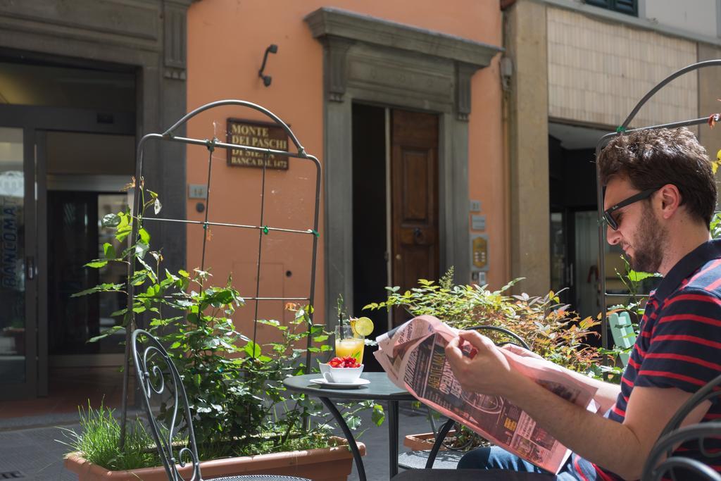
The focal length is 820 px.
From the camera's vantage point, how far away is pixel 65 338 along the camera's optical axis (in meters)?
10.1

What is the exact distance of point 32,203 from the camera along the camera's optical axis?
683cm

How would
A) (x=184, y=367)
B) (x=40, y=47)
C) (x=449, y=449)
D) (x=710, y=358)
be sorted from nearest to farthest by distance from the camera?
(x=710, y=358) → (x=184, y=367) → (x=449, y=449) → (x=40, y=47)

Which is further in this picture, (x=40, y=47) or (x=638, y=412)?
(x=40, y=47)

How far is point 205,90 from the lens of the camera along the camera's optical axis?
6859mm

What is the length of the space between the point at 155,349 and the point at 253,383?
1030mm

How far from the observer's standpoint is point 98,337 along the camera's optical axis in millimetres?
3154

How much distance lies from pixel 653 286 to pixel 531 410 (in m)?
6.29

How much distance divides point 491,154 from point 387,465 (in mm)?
5053

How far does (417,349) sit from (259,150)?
215 centimetres

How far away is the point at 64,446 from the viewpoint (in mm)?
5168

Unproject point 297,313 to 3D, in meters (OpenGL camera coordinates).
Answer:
(-0.29, -0.34, -3.78)

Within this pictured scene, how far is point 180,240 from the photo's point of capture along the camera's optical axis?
668 centimetres

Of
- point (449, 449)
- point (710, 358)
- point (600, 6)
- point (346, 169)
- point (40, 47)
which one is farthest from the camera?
point (600, 6)

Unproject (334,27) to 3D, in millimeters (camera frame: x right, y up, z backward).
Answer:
(-237, 1963, -7512)

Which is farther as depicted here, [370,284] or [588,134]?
[588,134]

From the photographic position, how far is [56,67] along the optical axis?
804 centimetres

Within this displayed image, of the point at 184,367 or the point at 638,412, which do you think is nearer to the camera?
the point at 638,412

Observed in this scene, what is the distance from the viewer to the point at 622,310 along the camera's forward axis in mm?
4074

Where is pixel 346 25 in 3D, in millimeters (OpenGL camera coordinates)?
(-134, 1996, -7586)

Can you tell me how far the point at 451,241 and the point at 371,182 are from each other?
1.06 meters

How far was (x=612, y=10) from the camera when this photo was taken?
10188 mm

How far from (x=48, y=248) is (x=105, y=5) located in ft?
15.1
